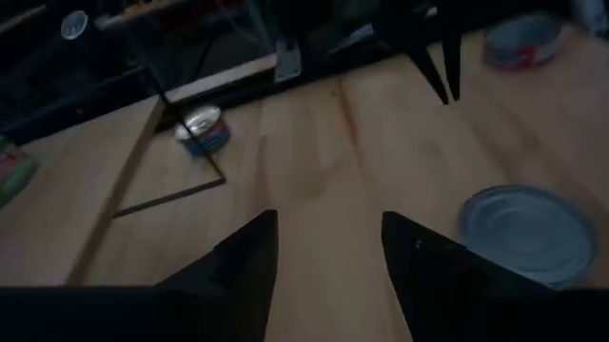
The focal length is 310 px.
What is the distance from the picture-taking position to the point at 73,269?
0.18 metres

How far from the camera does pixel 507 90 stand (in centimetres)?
38.4

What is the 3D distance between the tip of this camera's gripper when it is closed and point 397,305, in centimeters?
18.0

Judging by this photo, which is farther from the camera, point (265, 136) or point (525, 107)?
point (265, 136)

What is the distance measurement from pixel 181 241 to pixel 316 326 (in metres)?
0.21

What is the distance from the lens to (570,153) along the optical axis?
0.975 ft

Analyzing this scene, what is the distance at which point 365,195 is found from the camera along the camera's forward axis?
34.1 centimetres

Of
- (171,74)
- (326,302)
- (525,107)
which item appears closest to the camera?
(326,302)

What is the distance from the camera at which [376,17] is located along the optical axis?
0.24 meters

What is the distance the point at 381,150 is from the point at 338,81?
20.1 cm

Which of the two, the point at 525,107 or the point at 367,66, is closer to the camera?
the point at 525,107

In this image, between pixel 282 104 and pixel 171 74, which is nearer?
pixel 282 104

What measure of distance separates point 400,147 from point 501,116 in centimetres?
12.2

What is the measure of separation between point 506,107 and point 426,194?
0.526 feet

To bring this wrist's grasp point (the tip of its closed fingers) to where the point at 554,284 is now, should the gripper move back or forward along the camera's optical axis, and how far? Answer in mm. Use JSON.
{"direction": "forward", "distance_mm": 94}

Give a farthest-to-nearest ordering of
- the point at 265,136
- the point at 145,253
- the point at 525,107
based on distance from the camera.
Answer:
1. the point at 265,136
2. the point at 145,253
3. the point at 525,107

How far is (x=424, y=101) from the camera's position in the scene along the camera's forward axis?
420mm

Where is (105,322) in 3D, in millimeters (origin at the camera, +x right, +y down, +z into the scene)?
(-24, 17, 36)

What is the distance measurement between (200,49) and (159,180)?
134.85 inches

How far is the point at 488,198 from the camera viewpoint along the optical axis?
0.25m

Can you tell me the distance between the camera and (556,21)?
39.4cm

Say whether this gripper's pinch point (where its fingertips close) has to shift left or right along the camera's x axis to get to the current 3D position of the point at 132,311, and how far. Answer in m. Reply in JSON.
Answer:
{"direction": "left", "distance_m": 0.030}

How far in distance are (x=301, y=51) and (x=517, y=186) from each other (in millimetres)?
437

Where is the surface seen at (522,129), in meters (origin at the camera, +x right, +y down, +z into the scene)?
(0.238, -0.049, 0.336)

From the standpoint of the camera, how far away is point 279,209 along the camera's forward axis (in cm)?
36.6

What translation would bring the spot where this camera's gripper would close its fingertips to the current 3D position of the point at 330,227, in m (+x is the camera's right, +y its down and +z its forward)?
(0.015, 0.038, 0.217)

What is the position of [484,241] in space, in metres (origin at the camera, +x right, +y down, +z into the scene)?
(0.135, 0.052, 0.232)
